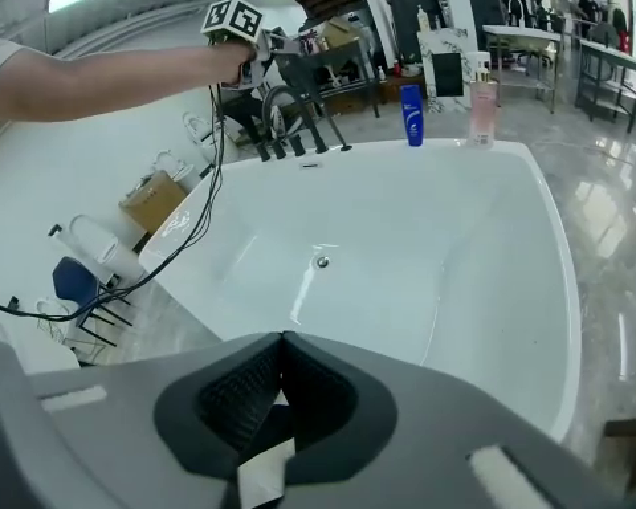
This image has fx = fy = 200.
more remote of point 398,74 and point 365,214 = point 398,74
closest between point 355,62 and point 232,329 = point 232,329
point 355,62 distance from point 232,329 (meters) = 3.28
